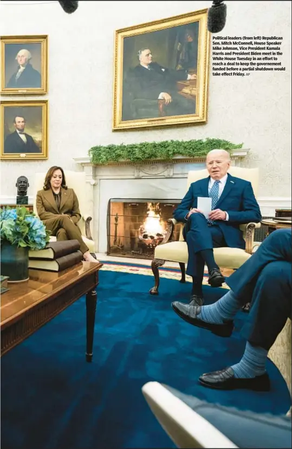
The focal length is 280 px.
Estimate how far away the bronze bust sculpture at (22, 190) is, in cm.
311.7
